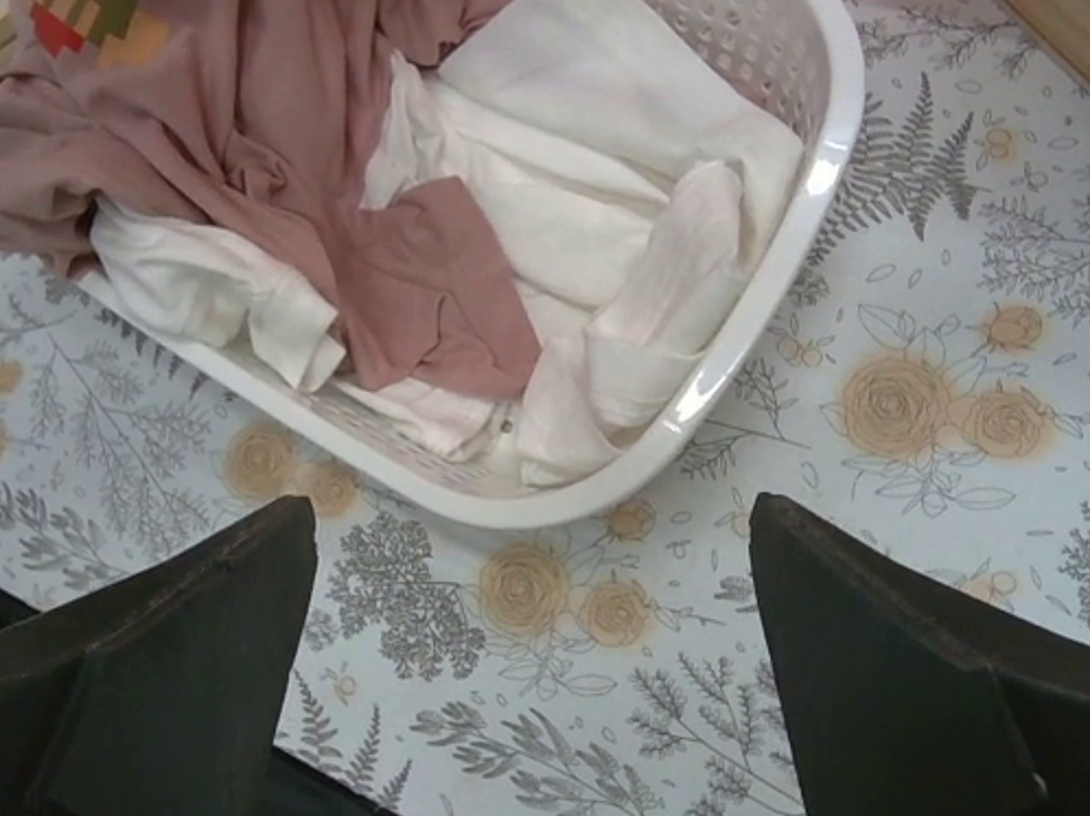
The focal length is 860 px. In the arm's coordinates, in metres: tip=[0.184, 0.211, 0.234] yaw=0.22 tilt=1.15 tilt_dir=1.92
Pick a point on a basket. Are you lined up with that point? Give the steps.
Basket: at (764, 20)
Spot straight below the gripper: (686, 587)
Gap right in the picture ≈ 0.046 m
Gap up in the picture ≈ 0.210 m
Picture right, in the arm's axes = (cos(yaw), sin(yaw)) = (cos(0.22), sin(0.22)) = (0.976, 0.218)
Picture up, in the arm's axes = (-sin(yaw), cos(yaw)) = (-0.218, 0.976)
Move = gap right * picture right + gap up * picture up = 0.046 * (0.976, 0.218) + 0.210 * (-0.218, 0.976) = (-0.001, 0.215) m
New position = tip + move = (0.184, 0.211) + (-0.001, 0.215) = (0.183, 0.426) m
Distance to move = sqrt((-0.001)^2 + 0.215^2) = 0.215 m
Lined up (within 0.02 m)? 0.215 >= 0.02, so no
